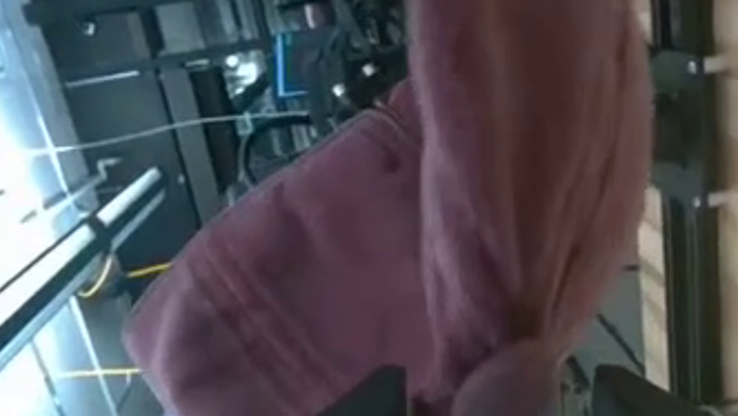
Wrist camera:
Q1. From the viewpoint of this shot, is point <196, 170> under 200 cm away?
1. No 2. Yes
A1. 1. No

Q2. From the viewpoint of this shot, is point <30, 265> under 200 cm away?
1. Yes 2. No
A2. 2. No

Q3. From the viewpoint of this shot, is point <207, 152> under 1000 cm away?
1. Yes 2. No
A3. 1. Yes

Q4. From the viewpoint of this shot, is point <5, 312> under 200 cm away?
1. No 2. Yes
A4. 1. No

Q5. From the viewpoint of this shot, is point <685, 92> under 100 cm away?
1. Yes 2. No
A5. 1. Yes

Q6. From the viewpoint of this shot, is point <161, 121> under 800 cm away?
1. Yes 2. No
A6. 1. Yes

